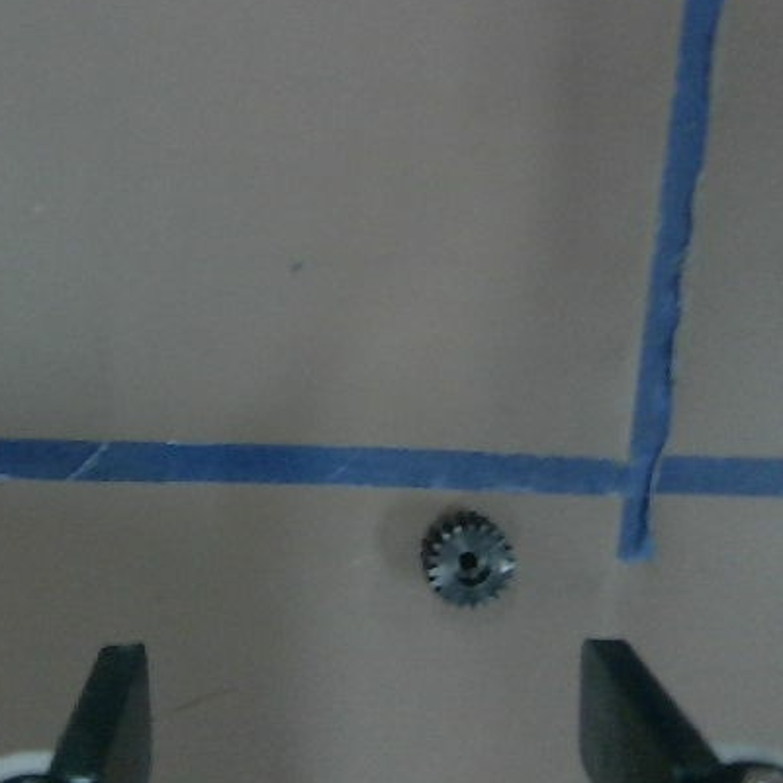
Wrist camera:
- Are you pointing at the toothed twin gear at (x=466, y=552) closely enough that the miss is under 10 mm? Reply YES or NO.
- NO
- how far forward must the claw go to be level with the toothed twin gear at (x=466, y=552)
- 6.7 cm
